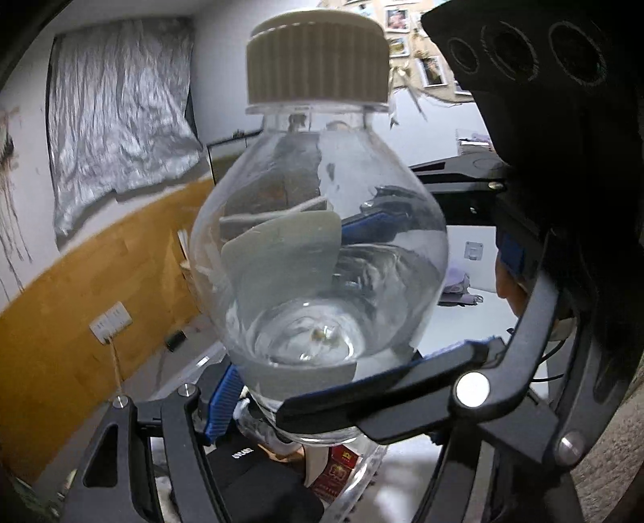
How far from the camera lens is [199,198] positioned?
36.17 inches

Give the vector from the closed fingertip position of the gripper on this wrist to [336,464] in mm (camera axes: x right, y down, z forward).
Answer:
(22, 224, 135)

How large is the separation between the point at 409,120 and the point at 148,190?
89.5cm

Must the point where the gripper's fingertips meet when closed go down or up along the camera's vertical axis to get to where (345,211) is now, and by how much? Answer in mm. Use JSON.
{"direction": "up", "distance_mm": 52}

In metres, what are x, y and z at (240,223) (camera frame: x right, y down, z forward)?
(-0.022, -0.015, 0.065)

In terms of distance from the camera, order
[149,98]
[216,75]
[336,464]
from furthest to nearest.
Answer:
[216,75]
[149,98]
[336,464]

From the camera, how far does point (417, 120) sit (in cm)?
52.0

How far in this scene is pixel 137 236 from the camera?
2.349 feet

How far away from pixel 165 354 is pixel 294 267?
1.020 meters

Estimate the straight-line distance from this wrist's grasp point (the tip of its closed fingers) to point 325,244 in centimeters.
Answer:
7.9

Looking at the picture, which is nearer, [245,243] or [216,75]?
[245,243]

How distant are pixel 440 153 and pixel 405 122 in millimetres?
127

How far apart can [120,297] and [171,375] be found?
1.124 feet

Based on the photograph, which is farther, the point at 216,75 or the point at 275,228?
the point at 216,75

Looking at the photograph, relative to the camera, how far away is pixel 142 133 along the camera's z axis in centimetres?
62.5

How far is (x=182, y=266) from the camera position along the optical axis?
87.4cm

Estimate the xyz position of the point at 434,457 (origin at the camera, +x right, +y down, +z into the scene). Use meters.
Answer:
(0.196, 0.310, 0.305)

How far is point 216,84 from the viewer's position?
0.710 m

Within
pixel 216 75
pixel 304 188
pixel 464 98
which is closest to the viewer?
pixel 304 188

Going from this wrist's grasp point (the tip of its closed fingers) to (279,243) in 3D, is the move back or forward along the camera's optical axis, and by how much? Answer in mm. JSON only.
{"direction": "back", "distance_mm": 67}

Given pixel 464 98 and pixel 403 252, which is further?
pixel 464 98

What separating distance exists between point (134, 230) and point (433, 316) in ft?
3.315

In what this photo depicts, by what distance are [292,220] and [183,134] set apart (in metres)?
1.001

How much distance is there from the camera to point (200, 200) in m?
0.923

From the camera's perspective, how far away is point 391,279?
66 millimetres

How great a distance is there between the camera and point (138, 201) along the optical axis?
0.692 metres

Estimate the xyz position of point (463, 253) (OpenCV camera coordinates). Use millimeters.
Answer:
(427, -66, 648)
